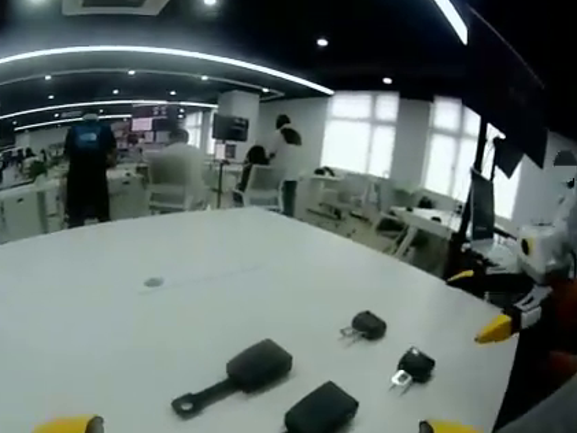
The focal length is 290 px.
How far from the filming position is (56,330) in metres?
0.30

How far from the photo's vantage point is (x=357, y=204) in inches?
152.04

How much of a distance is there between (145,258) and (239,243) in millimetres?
253

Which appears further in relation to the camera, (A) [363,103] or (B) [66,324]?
(A) [363,103]

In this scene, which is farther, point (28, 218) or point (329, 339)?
point (28, 218)

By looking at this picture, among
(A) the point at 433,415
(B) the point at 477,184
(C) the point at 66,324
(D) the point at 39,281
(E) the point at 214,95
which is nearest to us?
(A) the point at 433,415

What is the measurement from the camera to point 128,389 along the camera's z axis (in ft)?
0.79

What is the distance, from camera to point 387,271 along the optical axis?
70.2 centimetres

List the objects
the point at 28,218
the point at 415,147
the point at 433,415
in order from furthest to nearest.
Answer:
the point at 415,147 → the point at 28,218 → the point at 433,415

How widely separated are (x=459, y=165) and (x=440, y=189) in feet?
1.56

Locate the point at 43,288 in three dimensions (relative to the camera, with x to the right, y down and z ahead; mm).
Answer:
(-465, 109, 395)

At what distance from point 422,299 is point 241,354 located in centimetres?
44.7

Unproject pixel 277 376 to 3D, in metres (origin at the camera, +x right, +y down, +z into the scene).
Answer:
(-0.010, 0.186, 0.304)

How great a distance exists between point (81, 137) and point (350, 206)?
10.596 ft

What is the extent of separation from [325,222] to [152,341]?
3582 millimetres

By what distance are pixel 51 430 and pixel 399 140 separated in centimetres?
469.8

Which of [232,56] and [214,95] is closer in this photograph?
[232,56]

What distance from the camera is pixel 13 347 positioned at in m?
0.23

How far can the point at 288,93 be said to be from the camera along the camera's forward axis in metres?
5.58

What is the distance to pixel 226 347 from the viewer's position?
347 mm

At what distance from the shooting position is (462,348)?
406 mm

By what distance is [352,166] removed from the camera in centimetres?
469.3

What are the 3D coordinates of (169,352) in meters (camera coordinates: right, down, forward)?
(-0.152, 0.170, 0.317)
